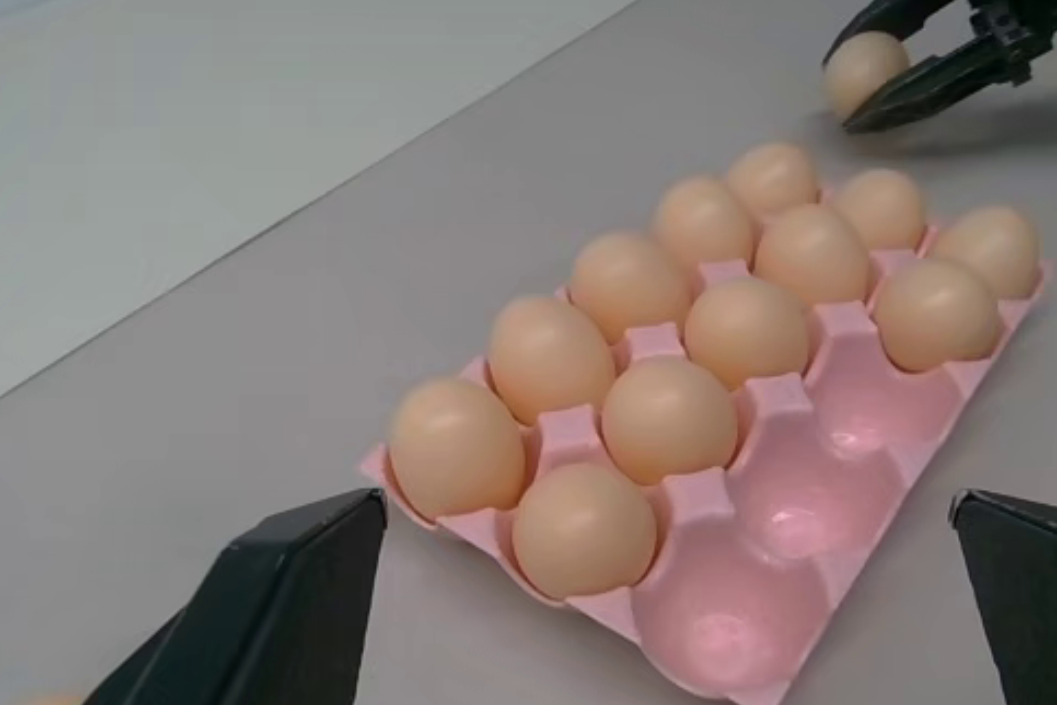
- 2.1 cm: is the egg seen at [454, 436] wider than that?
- Yes.
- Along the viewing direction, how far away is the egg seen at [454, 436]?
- The depth is 0.232 m.
